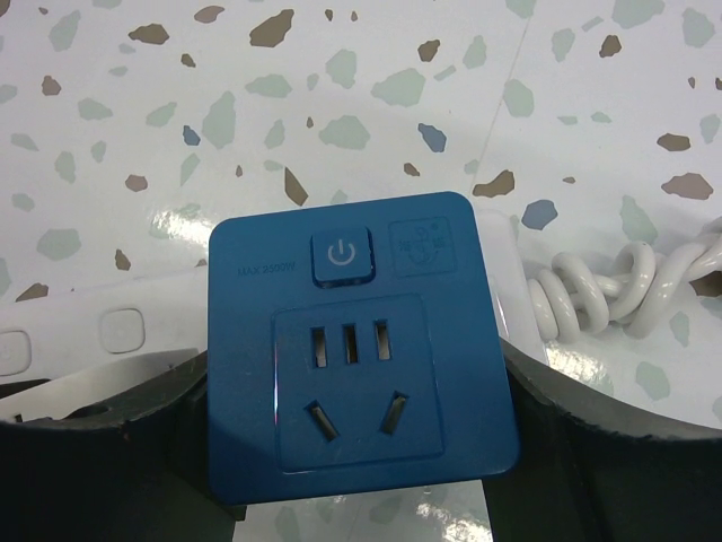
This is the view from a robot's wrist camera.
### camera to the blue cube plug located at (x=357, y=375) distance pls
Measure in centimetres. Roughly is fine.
9 centimetres

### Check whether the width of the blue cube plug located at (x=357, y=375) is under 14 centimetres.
yes

